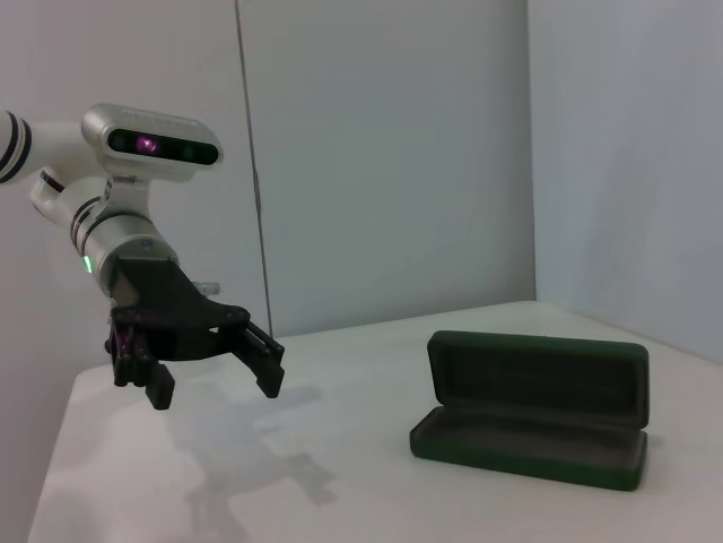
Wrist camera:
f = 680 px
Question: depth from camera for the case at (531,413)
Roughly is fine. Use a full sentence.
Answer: The case at (531,413) lies at roughly 528 mm from the camera.

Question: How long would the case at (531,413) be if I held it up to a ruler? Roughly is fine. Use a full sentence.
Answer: At its longest, the case at (531,413) measures roughly 162 mm.

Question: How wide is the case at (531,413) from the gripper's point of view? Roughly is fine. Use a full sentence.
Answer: The estimated width of the case at (531,413) is 104 mm.

